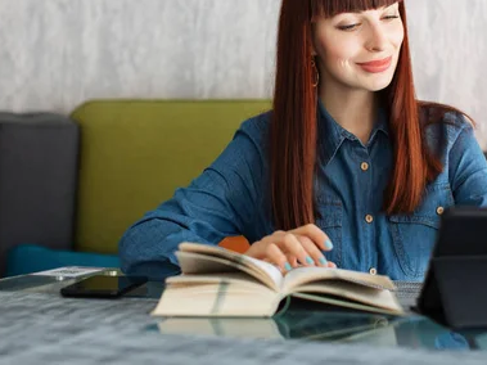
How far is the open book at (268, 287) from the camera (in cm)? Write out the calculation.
Edges: (165, 279), (393, 283)
Physical span parallel to the image plane ≈ 24.0 cm
Span in pixels = √((393 - 165)² + (283 - 279)²) = 228 px
Focal length ≈ 950 px
Depth = focal length × physical span / span in pixels = 950 × 24.0 / 228 = 100.0 cm
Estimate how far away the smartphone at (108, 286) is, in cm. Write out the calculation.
Edges: (60, 292), (146, 279)
Physical span parallel to the image plane ≈ 10.5 cm
Span in pixels = √((146 - 60)² + (292 - 279)²) = 87 px
Depth = focal length × physical span / span in pixels = 950 × 10.5 / 87 = 114.7 cm
